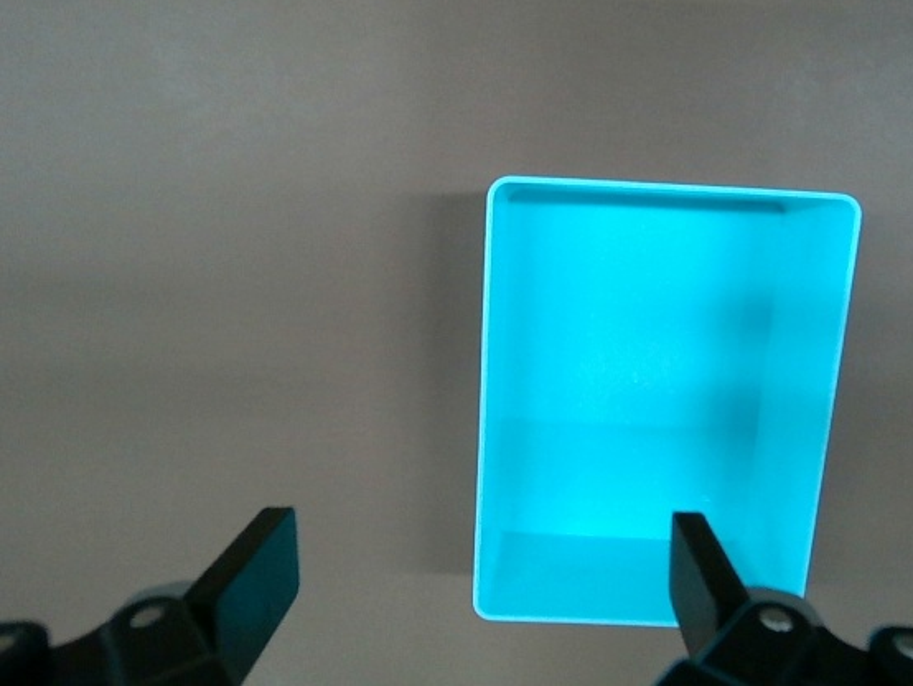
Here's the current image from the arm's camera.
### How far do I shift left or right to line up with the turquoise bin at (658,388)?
11.8 cm to the right, roughly.

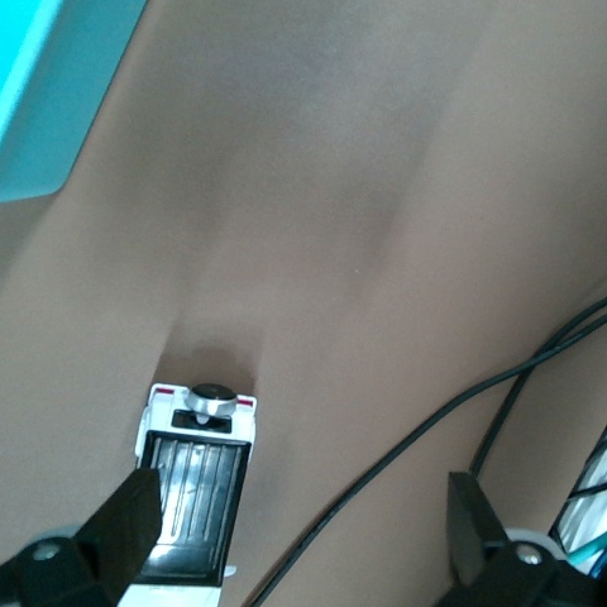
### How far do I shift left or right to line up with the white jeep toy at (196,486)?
5.5 cm to the left, roughly.

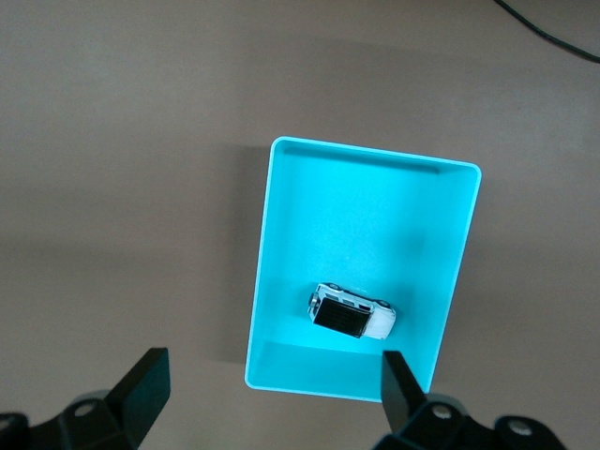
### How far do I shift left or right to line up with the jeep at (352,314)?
8.1 cm to the right, roughly.

